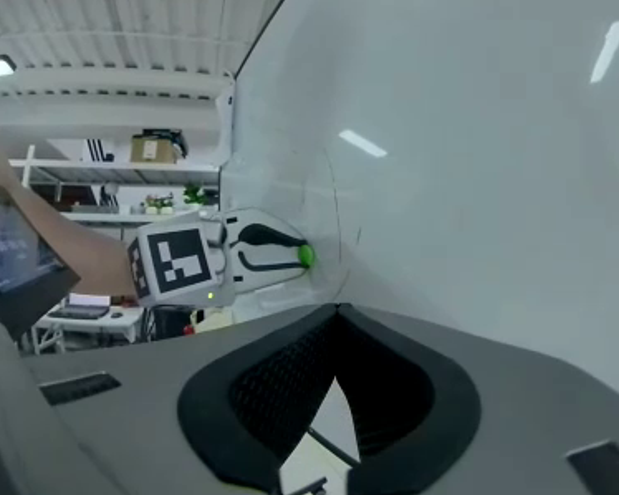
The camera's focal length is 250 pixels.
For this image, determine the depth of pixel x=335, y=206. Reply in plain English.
From the viewpoint of this photo, pixel x=335, y=206 is 30.7 centimetres away.
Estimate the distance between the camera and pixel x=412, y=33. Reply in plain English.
The picture puts pixel x=412, y=33 at a depth of 17.6 centimetres.
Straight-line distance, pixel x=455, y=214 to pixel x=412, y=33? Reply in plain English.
A straight line from pixel x=455, y=214 to pixel x=412, y=33 would be 18.8 centimetres long.
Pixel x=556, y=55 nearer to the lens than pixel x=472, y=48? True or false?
True.
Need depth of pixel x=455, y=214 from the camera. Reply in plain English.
The distance between the lens and pixel x=455, y=214 is 18.0 centimetres.
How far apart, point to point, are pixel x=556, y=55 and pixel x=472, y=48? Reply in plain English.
As the crow flies, pixel x=556, y=55 to pixel x=472, y=48 is 7.0 centimetres.
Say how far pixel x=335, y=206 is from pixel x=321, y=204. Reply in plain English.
The distance from pixel x=335, y=206 to pixel x=321, y=204 is 2.9 centimetres.
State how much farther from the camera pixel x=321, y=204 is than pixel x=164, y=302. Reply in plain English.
Measured from the camera, pixel x=321, y=204 sits behind pixel x=164, y=302 by 13.0 centimetres.
